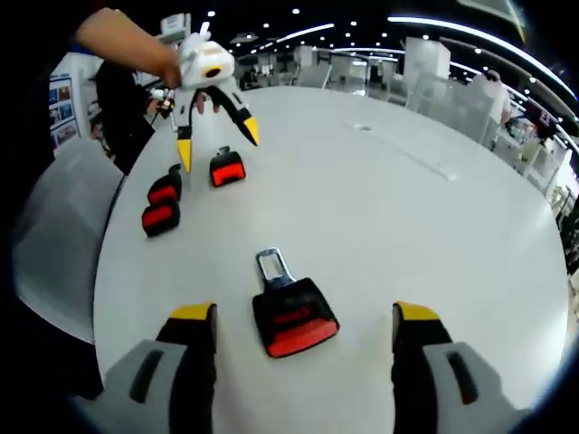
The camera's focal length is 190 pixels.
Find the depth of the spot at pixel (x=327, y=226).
approx. 7.8 in
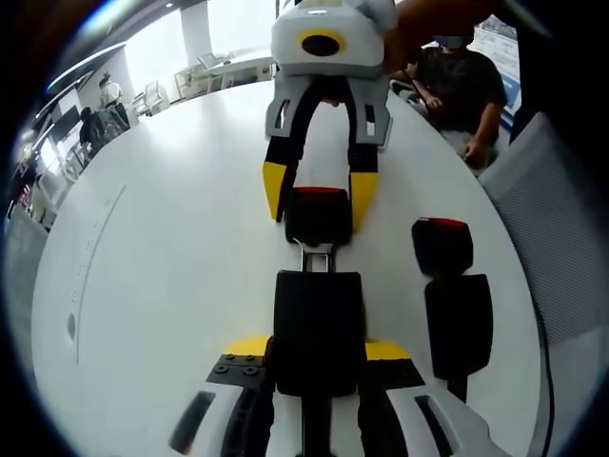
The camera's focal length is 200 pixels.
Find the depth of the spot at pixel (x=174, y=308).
approx. 5.2 in
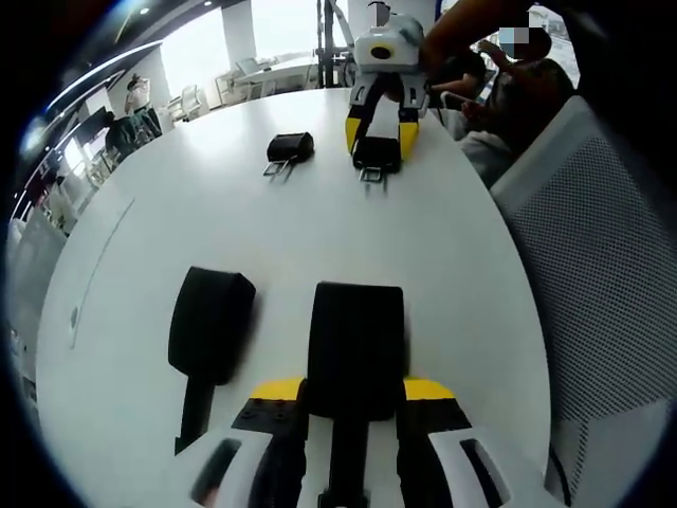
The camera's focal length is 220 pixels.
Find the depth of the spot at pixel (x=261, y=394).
approx. 3.2 in
